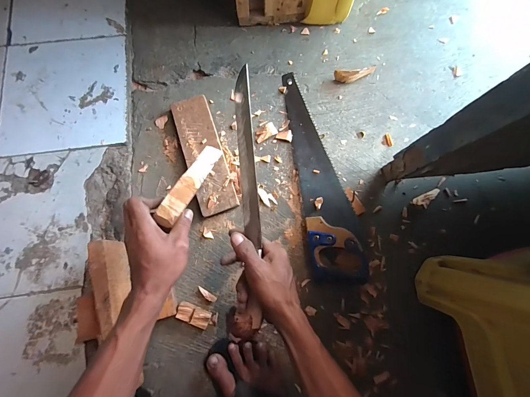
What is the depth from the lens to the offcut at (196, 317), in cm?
56.5
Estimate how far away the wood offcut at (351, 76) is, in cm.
70.3
